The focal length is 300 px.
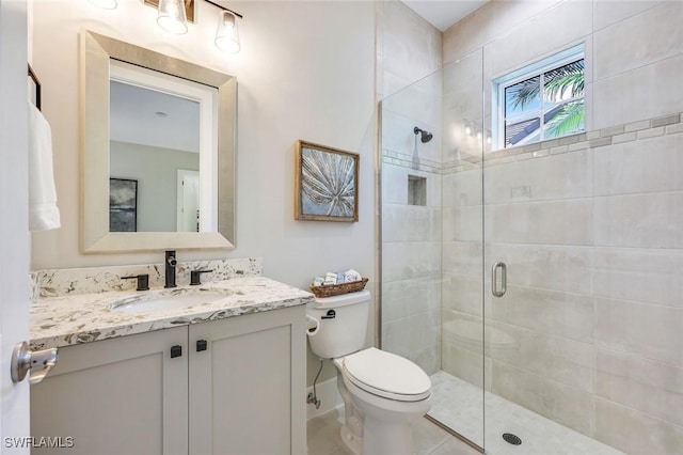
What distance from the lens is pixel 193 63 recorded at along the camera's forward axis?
1.42 m

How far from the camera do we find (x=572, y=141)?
178cm

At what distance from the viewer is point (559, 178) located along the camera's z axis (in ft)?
5.97

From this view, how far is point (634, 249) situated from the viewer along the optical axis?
5.10 feet

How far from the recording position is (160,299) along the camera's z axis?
1261 mm

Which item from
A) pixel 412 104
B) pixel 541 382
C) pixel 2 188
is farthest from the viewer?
pixel 412 104

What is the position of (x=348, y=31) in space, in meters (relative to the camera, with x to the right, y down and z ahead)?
(0.05, -1.32, 2.03)

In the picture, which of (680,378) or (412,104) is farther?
(412,104)

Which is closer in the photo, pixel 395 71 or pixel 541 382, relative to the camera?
pixel 541 382

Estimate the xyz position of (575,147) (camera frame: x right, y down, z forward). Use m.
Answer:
(1.37, -0.47, 1.76)

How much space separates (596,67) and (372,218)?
5.07 ft

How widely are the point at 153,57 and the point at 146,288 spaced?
1012 mm

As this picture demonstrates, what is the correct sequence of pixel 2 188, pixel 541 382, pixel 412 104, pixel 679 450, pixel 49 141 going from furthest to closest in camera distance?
pixel 412 104 → pixel 541 382 → pixel 679 450 → pixel 49 141 → pixel 2 188

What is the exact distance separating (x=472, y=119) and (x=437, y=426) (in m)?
1.98

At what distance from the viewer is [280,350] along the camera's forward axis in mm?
1143

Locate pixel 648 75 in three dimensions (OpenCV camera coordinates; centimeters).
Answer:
(155, -77, 152)

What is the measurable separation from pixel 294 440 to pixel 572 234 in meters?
1.84

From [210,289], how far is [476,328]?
1.77m

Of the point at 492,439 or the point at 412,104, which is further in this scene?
the point at 412,104

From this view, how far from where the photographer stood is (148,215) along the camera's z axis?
133 centimetres

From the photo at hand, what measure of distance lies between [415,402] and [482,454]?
67 centimetres

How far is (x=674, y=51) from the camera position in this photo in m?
1.45

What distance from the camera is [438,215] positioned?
7.37 ft
